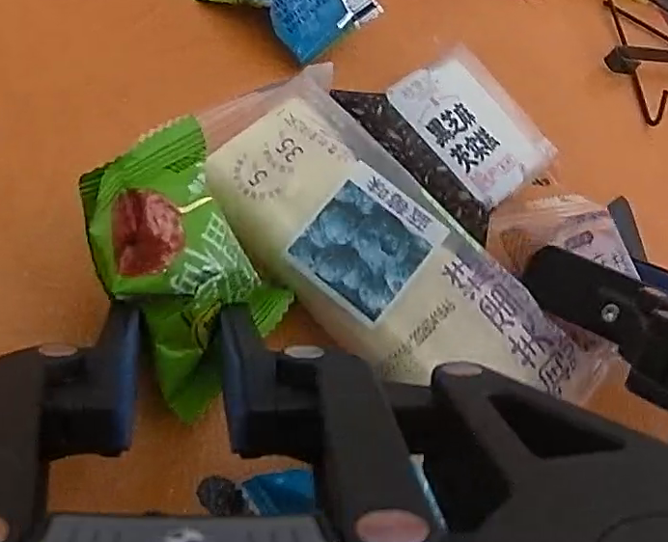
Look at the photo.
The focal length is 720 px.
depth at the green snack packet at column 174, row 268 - 139 millimeters
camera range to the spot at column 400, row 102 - 210 millimeters
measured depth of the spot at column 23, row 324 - 163 millimeters
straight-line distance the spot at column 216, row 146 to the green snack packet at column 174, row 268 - 62 millimeters
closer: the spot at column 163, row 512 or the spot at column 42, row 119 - the spot at column 163, row 512
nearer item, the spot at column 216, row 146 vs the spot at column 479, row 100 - the spot at column 216, row 146
